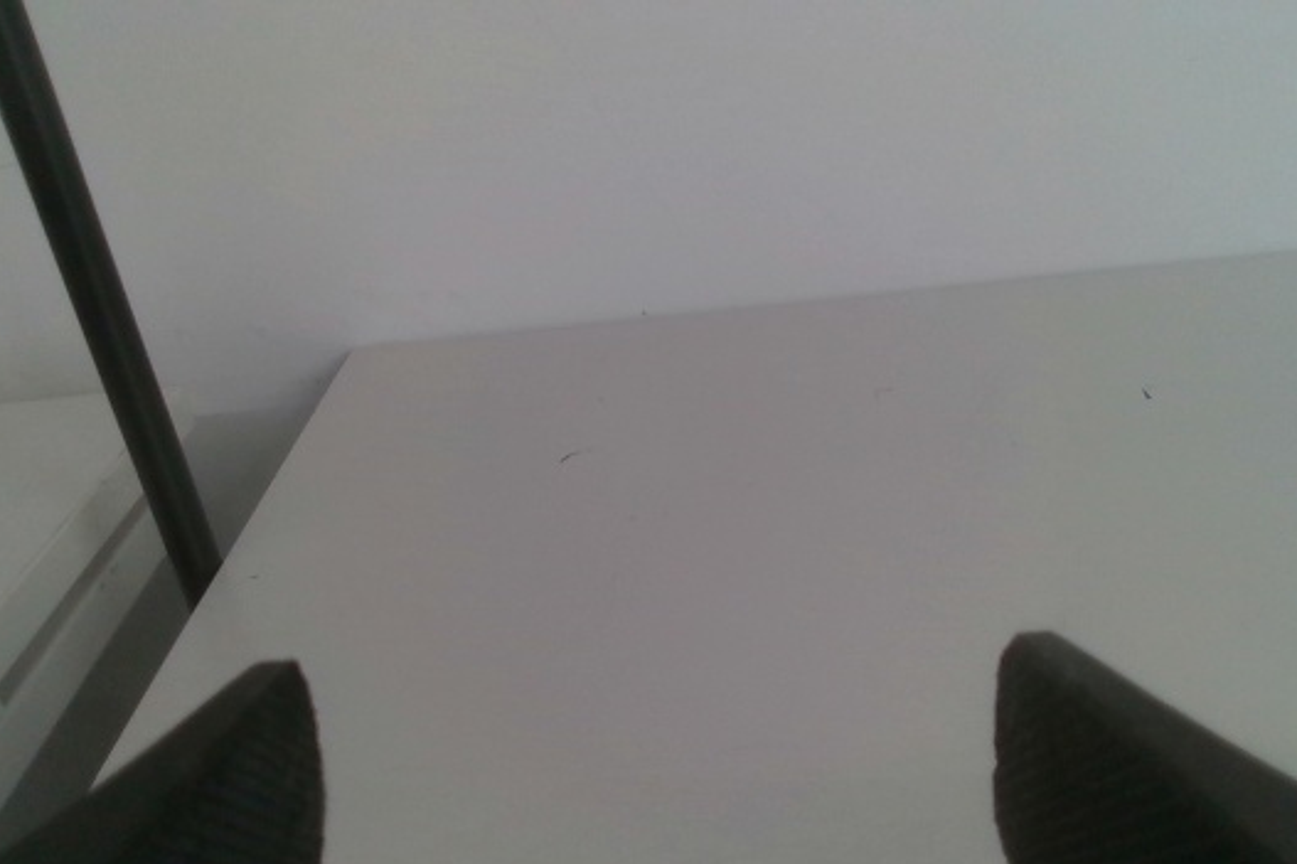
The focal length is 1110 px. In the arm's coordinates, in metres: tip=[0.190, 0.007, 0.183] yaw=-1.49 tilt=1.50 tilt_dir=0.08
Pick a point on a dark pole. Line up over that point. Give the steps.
Dark pole: pixel (89, 294)
Spot straight below the gripper: below the picture
Offset right in the picture ≈ -0.210 m
Offset up in the picture ≈ 0.315 m
Picture right, in the arm's axes = (cos(yaw), sin(yaw)) = (cos(-1.49), sin(-1.49)) = (0.081, -0.997)
Picture up, in the arm's axes = (-sin(yaw), cos(yaw)) = (0.997, 0.081)
Move = offset right * picture right + offset up * picture up = -0.210 * (0.081, -0.997) + 0.315 * (0.997, 0.081) = (0.297, 0.235) m
New position = tip + move = (0.190, 0.007) + (0.297, 0.235) = (0.487, 0.242) m
Length of the move = sqrt(0.297^2 + 0.235^2) = 0.379 m
Already lined up (within 0.02 m)? 0.379 >= 0.02, so no
